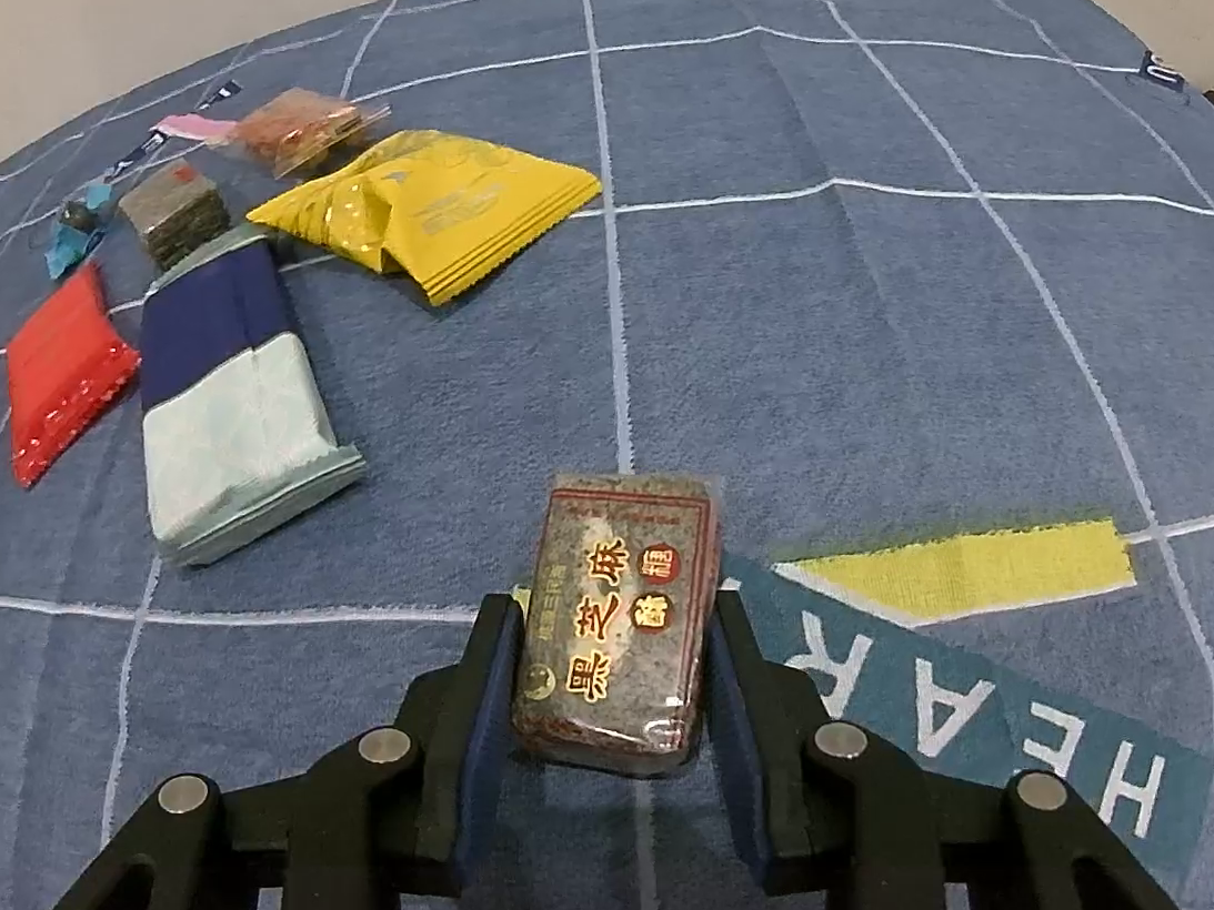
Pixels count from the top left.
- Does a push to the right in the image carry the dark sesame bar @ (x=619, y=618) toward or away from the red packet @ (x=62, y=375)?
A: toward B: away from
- B
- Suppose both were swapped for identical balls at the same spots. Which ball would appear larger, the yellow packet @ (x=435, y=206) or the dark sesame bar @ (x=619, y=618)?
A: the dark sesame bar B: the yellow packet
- A
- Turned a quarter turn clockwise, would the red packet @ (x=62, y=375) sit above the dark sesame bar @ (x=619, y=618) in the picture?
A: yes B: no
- A
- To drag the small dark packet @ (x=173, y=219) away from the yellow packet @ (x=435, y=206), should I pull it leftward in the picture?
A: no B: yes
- B
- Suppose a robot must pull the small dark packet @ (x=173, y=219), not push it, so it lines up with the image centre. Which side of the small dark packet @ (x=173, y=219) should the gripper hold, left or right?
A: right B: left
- A
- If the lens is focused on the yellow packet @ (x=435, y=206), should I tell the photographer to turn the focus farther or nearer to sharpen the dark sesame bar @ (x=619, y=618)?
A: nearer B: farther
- A
